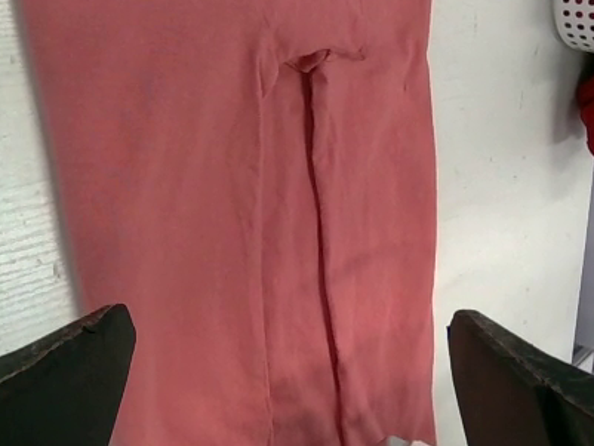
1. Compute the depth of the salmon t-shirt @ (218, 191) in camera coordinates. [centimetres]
It's roughly 29.7 cm from the lens.
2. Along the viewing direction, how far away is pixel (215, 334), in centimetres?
The depth is 31.0 cm.
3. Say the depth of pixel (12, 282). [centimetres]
23.9 cm or so.
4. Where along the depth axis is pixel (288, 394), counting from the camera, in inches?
Depth: 14.2 in.
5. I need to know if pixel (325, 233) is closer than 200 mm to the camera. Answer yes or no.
no
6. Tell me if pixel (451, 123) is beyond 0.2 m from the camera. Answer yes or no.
yes
